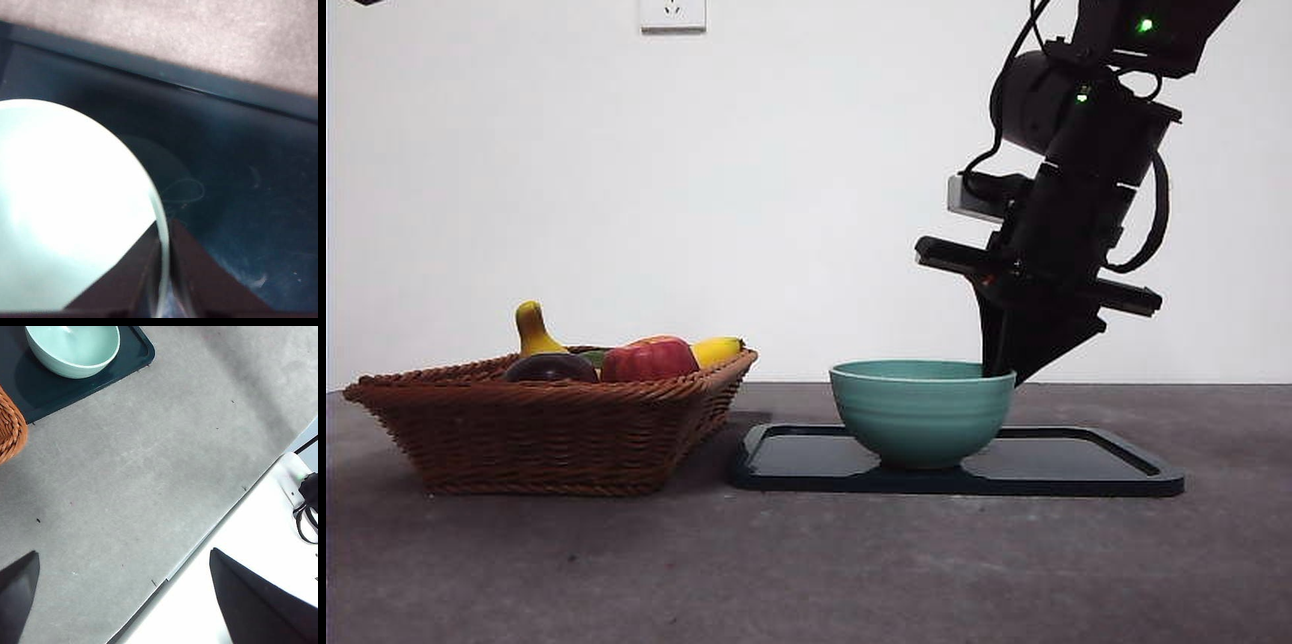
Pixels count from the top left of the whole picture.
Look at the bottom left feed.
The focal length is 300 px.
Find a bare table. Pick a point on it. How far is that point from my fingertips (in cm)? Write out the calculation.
Where the fingertips would meet: at (128, 557), depth ≈ 12.3 cm
Bare table: at (127, 491), depth ≈ 39.6 cm
Forward = object depth − fingertip depth = 39.6 − 12.3 = 27.3 cm
Right of the fingertips ≈ 0.1 cm
Down from the fingertips ≈ -2.1 cm
Straight-line distance = √(forward² + right² + down²) = √(27.3² + 0.1² + (-2.1)²) = 27.4 cm
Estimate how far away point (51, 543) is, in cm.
34.0
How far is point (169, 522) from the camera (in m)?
0.406
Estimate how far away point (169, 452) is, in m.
0.442
